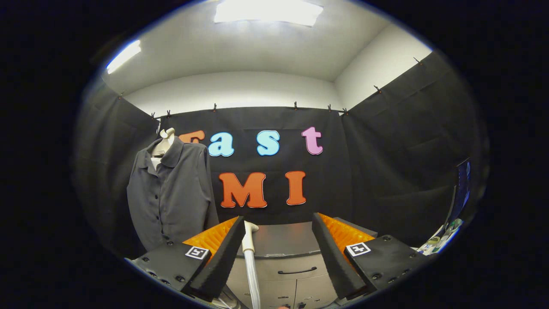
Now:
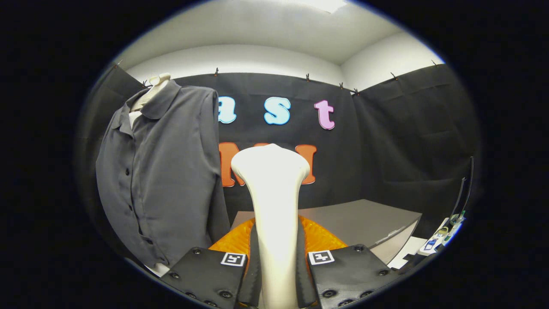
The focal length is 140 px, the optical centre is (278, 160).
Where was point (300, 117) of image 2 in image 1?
[289, 146]
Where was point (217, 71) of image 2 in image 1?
[215, 107]
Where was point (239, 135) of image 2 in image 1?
[237, 166]
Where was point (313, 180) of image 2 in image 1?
[304, 201]
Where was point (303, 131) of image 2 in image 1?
[292, 158]
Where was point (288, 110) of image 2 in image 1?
[277, 141]
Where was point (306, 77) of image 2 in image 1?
[294, 105]
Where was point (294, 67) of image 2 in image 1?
[285, 93]
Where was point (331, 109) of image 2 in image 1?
[318, 134]
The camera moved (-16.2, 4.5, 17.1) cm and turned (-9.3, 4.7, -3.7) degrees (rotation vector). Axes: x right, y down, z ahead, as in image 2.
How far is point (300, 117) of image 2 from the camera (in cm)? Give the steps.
Match in image 1: (289, 146)
Lens distortion: too large to triangulate
Depth by eye ≈ 106.0 cm
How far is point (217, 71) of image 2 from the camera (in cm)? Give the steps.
Match in image 1: (215, 107)
Lens distortion: too large to triangulate
Depth by eye ≈ 94.4 cm
